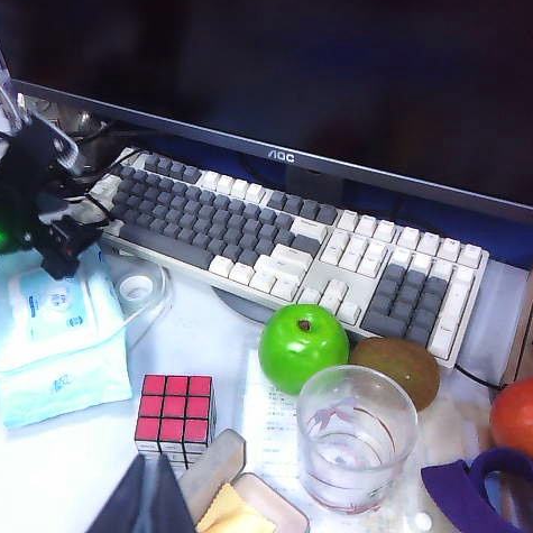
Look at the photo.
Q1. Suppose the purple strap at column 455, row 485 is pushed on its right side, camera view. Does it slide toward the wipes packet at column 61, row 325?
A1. Yes.

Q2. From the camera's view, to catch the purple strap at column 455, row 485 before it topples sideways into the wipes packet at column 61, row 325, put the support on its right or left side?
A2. Left.

